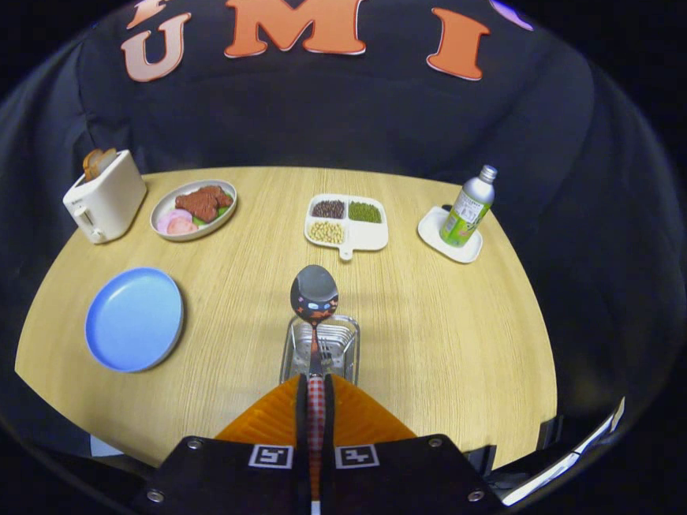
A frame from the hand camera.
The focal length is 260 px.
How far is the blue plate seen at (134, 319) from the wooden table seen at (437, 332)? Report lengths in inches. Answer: 18.3 in
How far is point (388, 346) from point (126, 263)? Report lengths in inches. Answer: 19.7 in
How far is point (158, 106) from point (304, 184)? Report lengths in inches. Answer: 23.2 in
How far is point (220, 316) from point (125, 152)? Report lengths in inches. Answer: 20.3 in
